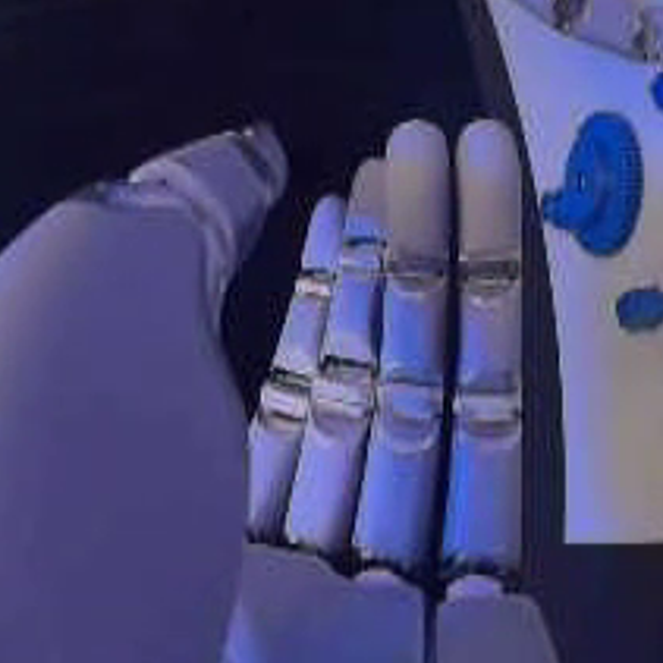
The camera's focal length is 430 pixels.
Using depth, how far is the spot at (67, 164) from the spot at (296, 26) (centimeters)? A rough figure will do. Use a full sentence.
A string stretched from the spot at (67, 164) to the spot at (296, 26) would measure 55 centimetres.
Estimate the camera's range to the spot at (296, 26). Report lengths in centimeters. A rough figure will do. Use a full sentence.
Relative to the camera, the spot at (296, 26) sits at a depth of 84 centimetres.
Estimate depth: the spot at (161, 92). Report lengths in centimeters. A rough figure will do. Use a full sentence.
The spot at (161, 92) lies at roughly 78 centimetres from the camera.
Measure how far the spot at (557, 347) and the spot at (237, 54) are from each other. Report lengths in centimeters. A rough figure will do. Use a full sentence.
A straight line from the spot at (557, 347) to the spot at (237, 54) would be 79 centimetres long.
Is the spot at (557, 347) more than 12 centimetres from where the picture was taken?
Yep
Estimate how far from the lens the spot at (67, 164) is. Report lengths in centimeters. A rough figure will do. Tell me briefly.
The camera depth at the spot at (67, 164) is 73 centimetres.
